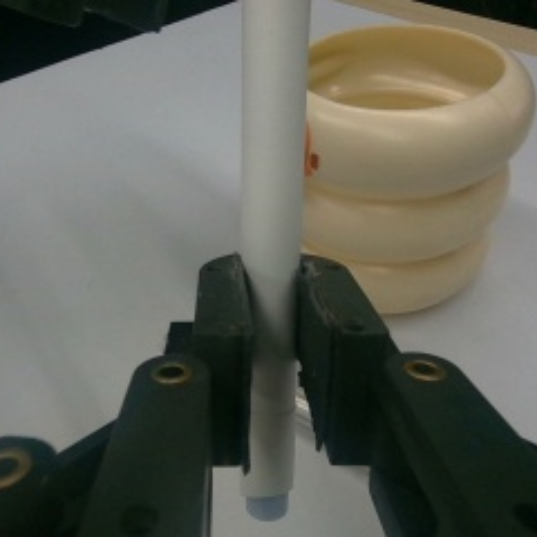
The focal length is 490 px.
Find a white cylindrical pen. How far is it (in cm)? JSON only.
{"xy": [276, 39], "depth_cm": 7.6}
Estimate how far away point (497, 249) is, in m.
0.243
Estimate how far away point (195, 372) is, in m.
0.068
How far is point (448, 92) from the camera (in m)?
0.214
